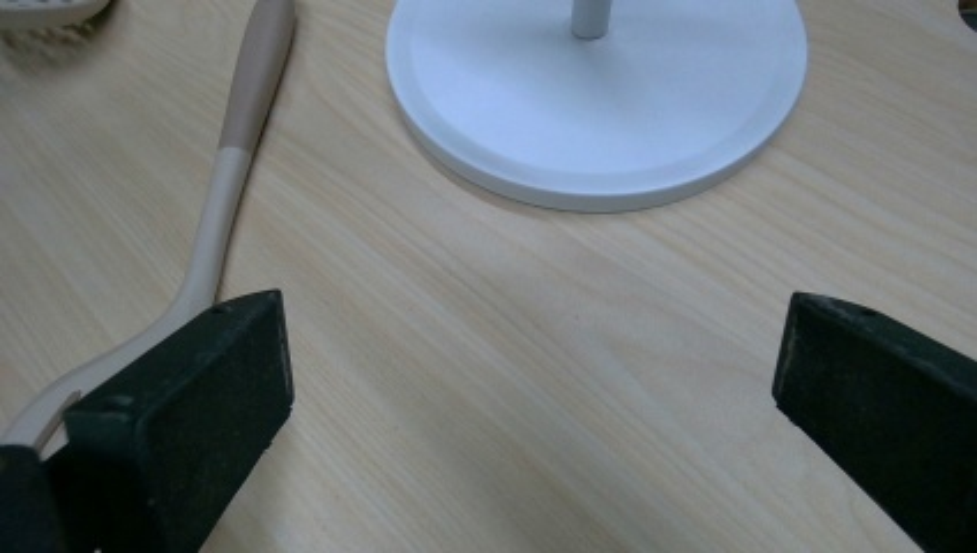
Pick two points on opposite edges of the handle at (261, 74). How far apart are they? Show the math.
Real size ≈ 2.1 cm
Edges: (235, 68), (277, 79)
Size in pixels = √((277 - 235)² + (79 - 68)²) = 43 px
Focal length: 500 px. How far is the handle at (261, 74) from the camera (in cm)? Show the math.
Distance = focal length × real size / size in pixels = 500 × 2.1 / 43 = 24.4 cm
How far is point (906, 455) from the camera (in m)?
0.07
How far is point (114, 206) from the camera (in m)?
0.24
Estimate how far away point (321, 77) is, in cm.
26.7
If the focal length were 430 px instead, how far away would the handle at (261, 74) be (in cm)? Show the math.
Distance = focal length × real size / size in pixels = 430 × 2.1 / 43 = 21.0 cm
